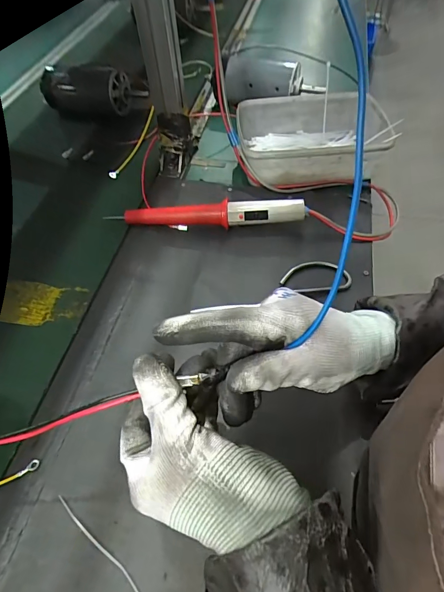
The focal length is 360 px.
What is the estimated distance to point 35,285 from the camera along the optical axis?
18.94 inches

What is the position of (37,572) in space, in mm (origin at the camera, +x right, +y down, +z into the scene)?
(-152, 227, 294)

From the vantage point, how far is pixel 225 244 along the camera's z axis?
0.498 metres

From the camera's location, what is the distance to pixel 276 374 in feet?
0.767

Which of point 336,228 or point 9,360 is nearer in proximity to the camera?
point 9,360

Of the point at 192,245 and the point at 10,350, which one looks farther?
the point at 192,245

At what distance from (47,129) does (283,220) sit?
523 millimetres

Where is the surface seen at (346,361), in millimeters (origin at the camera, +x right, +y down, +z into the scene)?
(84, 44, 240)

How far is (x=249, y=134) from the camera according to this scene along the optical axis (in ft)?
2.040

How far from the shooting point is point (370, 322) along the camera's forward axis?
27.4 centimetres

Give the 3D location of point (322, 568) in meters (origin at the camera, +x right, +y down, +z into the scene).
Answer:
(0.050, 0.136, 0.179)

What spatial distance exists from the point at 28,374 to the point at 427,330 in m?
0.404

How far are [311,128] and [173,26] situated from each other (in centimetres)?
28.3

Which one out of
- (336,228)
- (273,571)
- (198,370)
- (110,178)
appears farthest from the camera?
(110,178)

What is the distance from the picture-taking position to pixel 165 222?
1.682ft

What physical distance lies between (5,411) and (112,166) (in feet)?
1.424

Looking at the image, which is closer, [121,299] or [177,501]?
[177,501]

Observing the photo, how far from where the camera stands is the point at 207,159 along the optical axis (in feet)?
2.039

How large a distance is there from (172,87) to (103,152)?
0.676 ft

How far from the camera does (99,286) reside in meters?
0.464

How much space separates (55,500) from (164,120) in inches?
20.26

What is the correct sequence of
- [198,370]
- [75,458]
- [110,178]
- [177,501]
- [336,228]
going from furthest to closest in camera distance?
1. [110,178]
2. [336,228]
3. [75,458]
4. [198,370]
5. [177,501]

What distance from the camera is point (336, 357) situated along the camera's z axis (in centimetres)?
23.6
